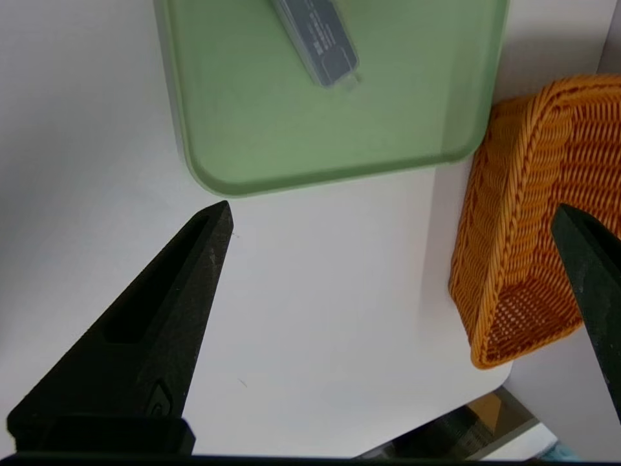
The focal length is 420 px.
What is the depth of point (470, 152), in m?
0.396
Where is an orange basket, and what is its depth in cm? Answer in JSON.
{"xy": [567, 149], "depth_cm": 46.6}
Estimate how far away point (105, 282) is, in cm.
29.6
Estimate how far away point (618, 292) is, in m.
0.085
